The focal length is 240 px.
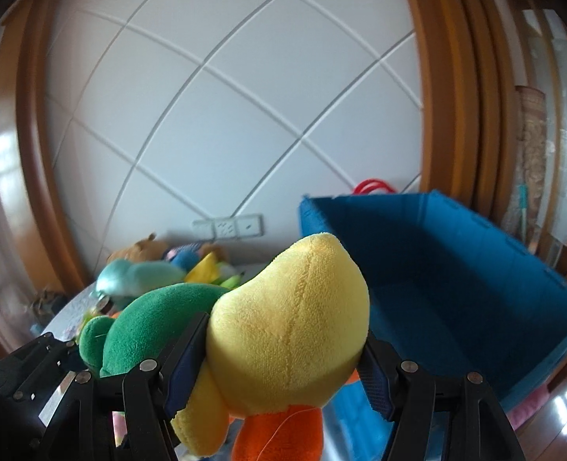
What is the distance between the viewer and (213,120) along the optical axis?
72.8cm

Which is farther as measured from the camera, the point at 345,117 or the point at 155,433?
the point at 345,117

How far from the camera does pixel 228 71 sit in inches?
25.99

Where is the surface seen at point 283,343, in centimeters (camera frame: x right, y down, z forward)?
(0.0, 3.7, 7.4)

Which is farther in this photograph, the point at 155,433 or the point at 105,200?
the point at 105,200

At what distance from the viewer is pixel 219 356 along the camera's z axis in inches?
3.23

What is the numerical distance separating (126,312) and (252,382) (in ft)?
0.29

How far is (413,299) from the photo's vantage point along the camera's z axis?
64.1 cm

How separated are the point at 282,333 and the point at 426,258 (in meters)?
0.72

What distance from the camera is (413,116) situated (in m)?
0.74

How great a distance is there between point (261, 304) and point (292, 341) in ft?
0.06

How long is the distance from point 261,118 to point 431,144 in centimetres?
57.3

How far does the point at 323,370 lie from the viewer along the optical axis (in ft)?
0.25

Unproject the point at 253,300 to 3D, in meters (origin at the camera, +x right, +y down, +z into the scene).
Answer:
(-0.011, 0.026, 0.086)

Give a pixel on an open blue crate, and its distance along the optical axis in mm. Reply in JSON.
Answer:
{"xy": [442, 268], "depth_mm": 562}

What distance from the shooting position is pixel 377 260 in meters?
0.68

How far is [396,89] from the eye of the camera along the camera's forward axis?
0.70 meters

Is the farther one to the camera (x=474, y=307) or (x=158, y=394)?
(x=474, y=307)
